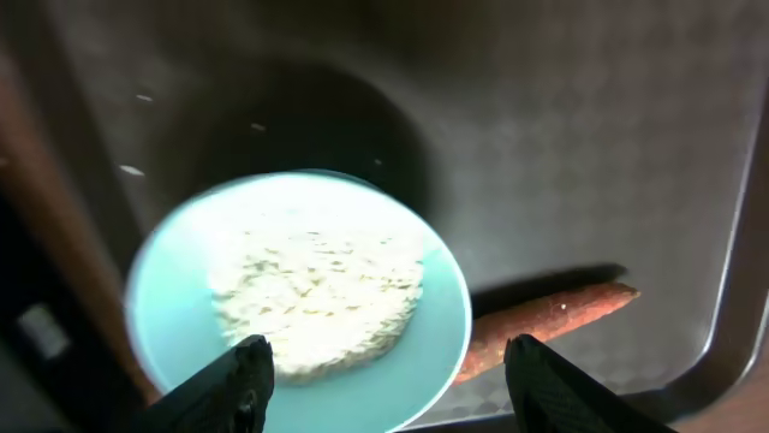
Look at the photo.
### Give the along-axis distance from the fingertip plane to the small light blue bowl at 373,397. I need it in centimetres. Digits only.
4.8

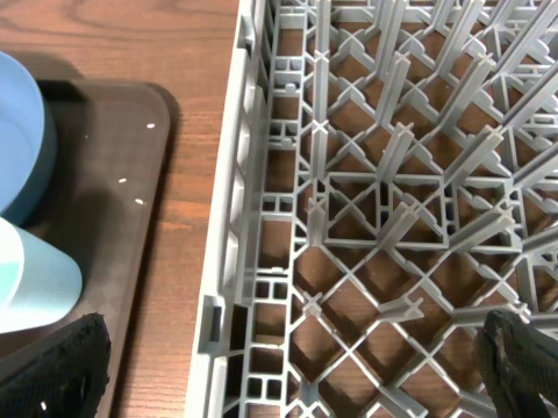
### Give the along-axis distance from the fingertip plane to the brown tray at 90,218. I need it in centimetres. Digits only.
21.2

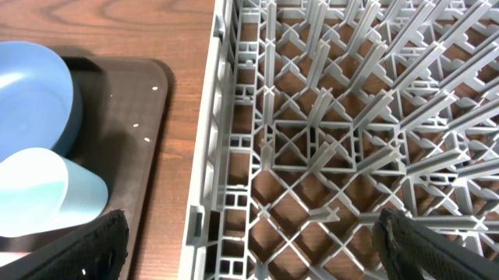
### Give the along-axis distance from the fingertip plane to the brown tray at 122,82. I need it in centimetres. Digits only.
27.4

